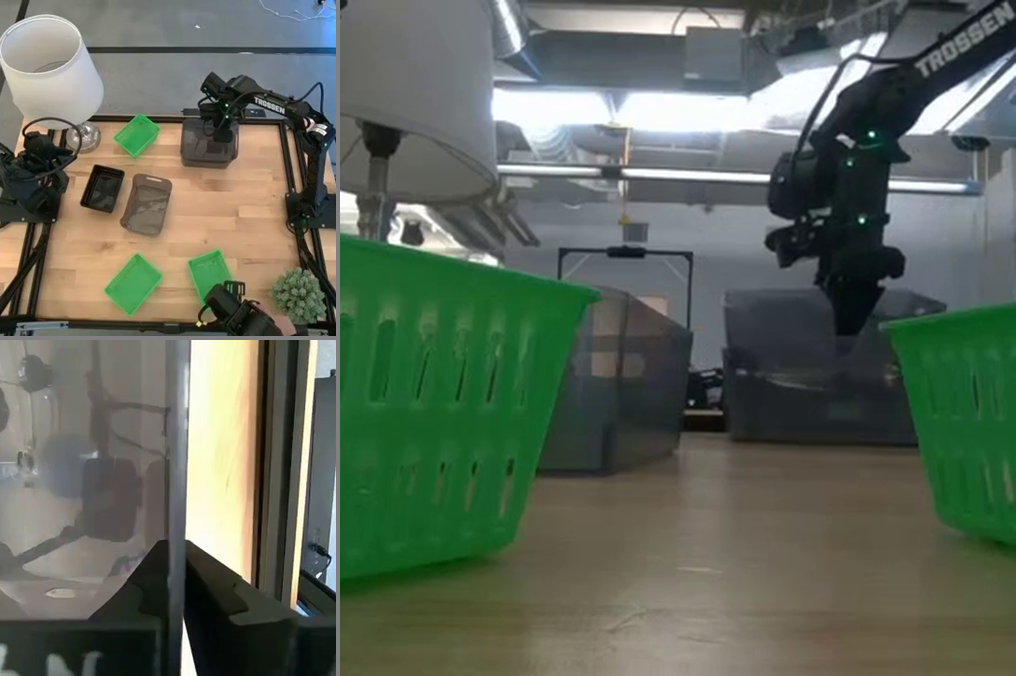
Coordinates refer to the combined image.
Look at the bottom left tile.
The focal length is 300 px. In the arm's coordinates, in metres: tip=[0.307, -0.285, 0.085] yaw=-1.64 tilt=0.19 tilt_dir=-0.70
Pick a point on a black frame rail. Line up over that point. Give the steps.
Black frame rail: pixel (282, 471)
Going straight down, the gripper lands at: (143, 509)
Offset right in the picture ≈ 0.084 m
Offset up in the picture ≈ 0.025 m
Picture right, in the arm's axes = (cos(yaw), sin(yaw)) = (cos(-1.64), sin(-1.64)) = (-0.069, -0.998)
Picture up, in the arm's axes = (-sin(yaw), cos(yaw)) = (0.998, -0.069)
Move = offset right × picture right + offset up × picture up = 0.084 × (-0.069, -0.998) + 0.025 × (0.998, -0.069) = (0.019, -0.086) m
Goal = tip + move = (0.307, -0.285) + (0.019, -0.086) = (0.326, -0.371) m
Distance to move = √(0.019² + (-0.086)²) = 0.088 m
Lined up before moving (within 0.02 m)? 0.088 ≥ 0.02, so no
